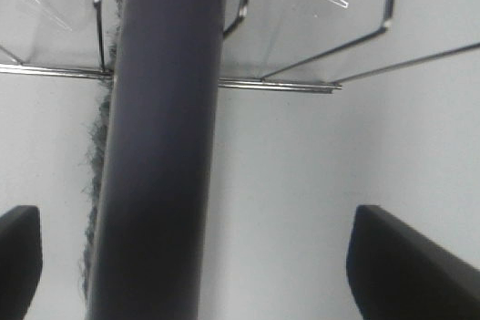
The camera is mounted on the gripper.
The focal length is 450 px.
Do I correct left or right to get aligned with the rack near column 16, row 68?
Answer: left
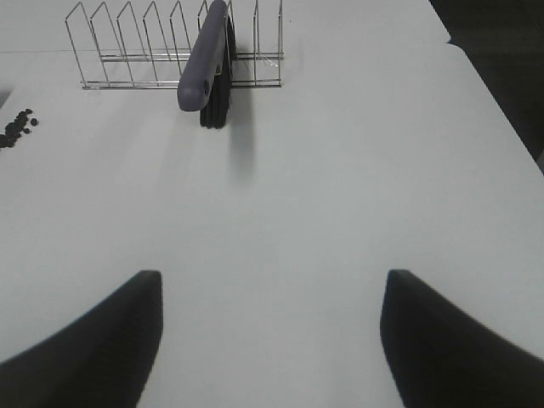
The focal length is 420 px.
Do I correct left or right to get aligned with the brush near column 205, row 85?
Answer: left
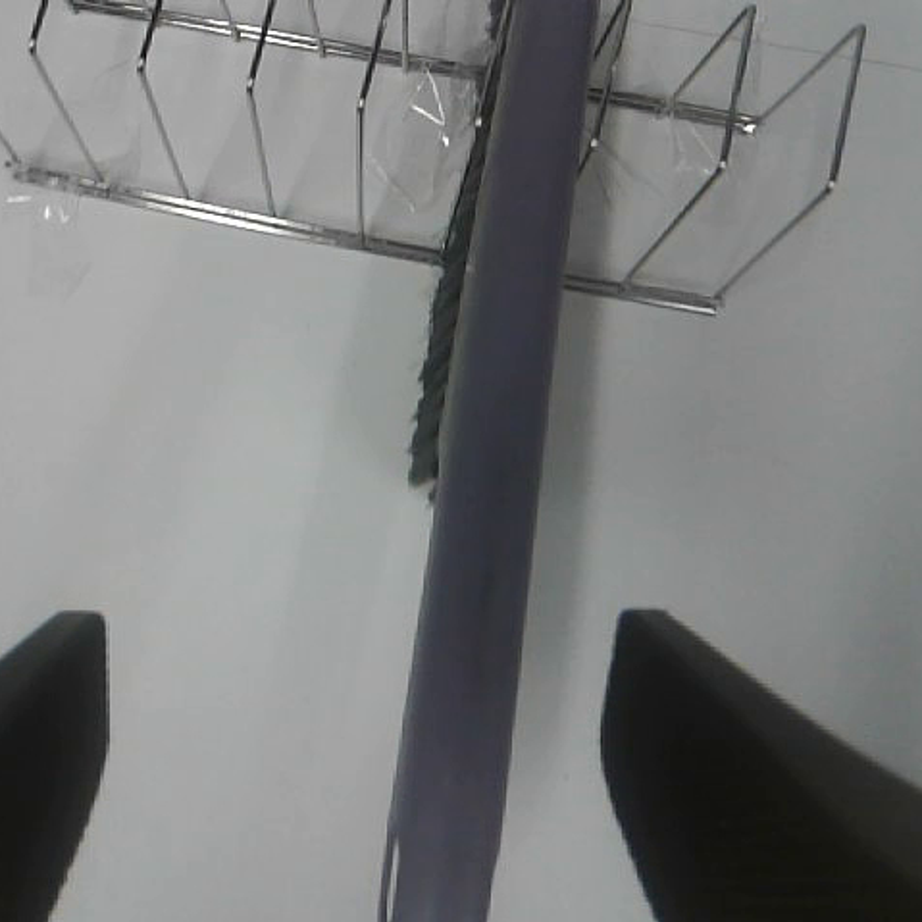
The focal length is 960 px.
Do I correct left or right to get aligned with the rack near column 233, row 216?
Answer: left
